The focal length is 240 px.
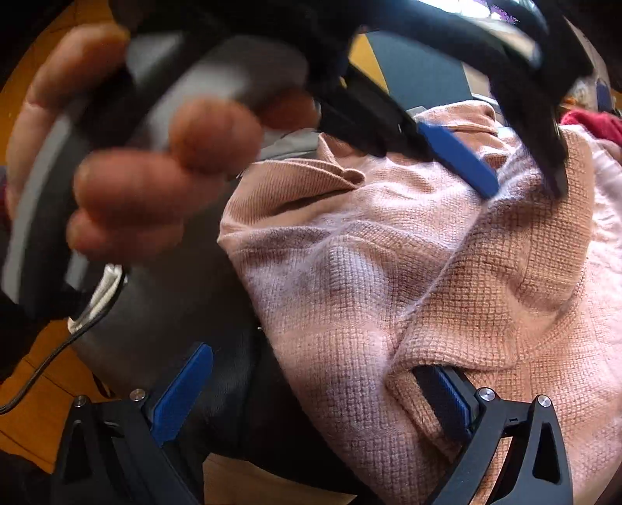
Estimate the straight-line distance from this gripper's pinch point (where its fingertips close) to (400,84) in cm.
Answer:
101.6

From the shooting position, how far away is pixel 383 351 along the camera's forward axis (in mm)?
100

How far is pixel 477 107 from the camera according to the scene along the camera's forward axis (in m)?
0.213

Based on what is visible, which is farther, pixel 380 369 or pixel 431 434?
pixel 380 369

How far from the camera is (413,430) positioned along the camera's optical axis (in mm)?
76

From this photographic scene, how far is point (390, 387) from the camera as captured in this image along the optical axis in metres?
0.091

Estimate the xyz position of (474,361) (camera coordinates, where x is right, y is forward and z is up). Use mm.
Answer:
(69, 76, -39)

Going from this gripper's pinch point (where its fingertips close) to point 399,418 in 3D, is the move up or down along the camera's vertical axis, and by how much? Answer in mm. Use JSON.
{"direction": "down", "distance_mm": 28}

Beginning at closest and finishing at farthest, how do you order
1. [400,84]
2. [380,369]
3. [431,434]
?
[431,434] < [380,369] < [400,84]

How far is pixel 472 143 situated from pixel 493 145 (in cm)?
2.9

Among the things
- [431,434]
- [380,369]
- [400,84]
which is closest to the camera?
[431,434]

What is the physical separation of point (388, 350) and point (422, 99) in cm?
101.8

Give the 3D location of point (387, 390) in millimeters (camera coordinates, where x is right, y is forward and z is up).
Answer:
(35, 91, -54)

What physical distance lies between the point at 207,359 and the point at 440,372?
11.4 cm

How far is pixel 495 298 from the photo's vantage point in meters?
0.079

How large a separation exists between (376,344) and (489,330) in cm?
5.3

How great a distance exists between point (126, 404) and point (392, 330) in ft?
0.412

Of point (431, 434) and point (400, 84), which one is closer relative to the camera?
point (431, 434)

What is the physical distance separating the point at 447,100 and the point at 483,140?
2.502 feet

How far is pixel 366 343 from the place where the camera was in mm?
101

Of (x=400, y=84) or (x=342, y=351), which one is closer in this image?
(x=342, y=351)

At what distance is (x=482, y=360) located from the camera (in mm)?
75

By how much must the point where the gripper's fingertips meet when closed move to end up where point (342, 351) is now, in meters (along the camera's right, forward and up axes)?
(0.014, -0.029, -0.001)

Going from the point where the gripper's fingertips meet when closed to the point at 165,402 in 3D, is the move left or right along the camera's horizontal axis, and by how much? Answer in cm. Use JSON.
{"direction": "left", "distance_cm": 5.9}

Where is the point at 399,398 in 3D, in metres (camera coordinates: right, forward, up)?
(0.040, 0.086, -0.056)

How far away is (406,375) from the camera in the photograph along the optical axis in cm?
9.0

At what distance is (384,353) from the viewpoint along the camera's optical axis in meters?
0.100
